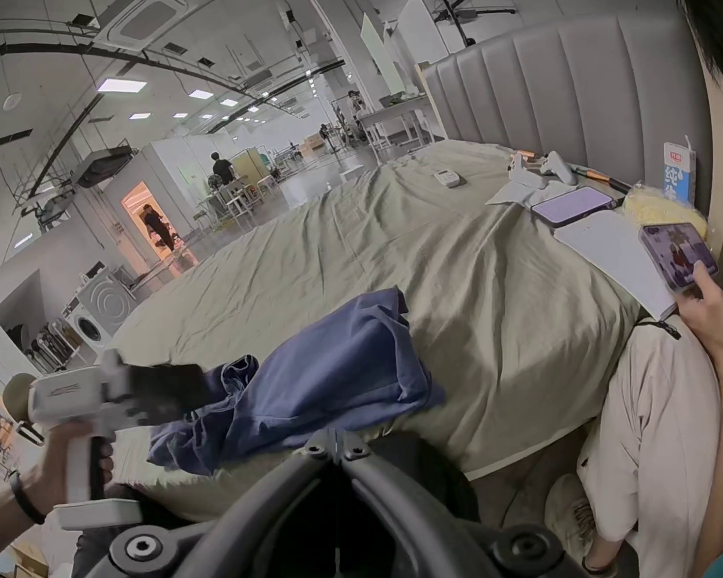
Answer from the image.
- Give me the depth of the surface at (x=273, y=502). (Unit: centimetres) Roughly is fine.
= 6
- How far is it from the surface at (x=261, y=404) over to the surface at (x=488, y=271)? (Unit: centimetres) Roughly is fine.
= 33
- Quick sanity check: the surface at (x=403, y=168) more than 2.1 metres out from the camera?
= No.
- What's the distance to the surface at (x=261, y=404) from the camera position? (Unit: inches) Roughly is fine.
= 10
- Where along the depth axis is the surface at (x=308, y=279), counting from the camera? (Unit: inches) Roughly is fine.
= 22
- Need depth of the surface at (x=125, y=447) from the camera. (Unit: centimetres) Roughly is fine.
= 33
